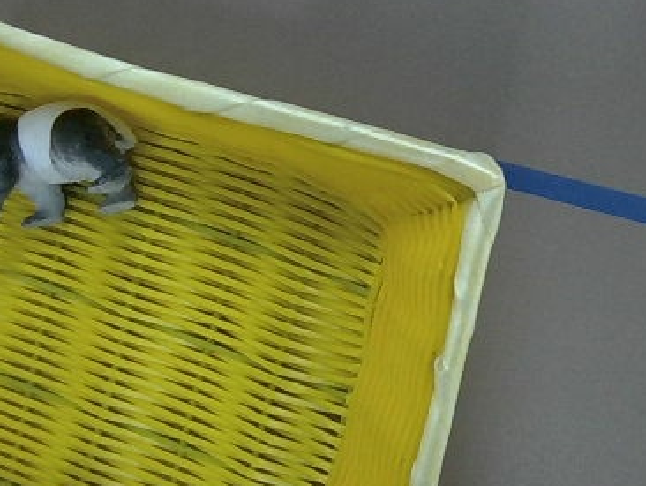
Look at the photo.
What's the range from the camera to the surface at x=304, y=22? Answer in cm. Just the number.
33.7
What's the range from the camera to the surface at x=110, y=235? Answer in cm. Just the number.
35.3
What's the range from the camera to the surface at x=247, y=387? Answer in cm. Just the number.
34.7
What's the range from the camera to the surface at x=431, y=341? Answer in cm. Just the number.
27.6
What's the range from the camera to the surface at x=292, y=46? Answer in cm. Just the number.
33.9
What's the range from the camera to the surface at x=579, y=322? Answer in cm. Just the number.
32.8
